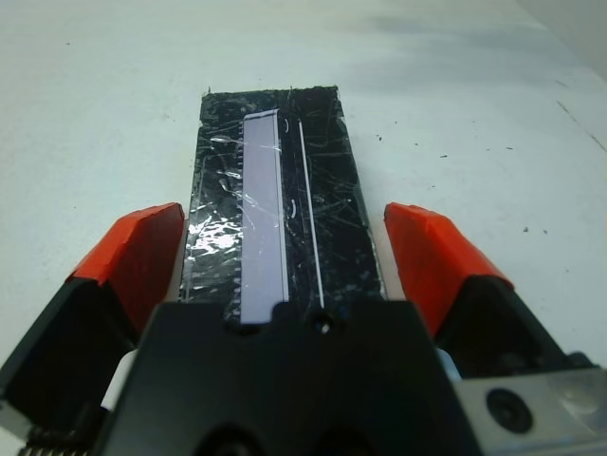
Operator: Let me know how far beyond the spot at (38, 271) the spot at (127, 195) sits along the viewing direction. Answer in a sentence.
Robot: From the viewpoint, the spot at (127, 195) is farther than the spot at (38, 271) by approximately 0.8 in.
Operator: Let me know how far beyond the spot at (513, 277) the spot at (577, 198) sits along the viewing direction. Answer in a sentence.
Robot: From the viewpoint, the spot at (577, 198) is farther than the spot at (513, 277) by approximately 0.8 in.
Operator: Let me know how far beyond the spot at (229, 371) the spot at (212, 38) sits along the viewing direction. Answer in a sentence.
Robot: From the viewpoint, the spot at (212, 38) is farther than the spot at (229, 371) by approximately 6.8 in.
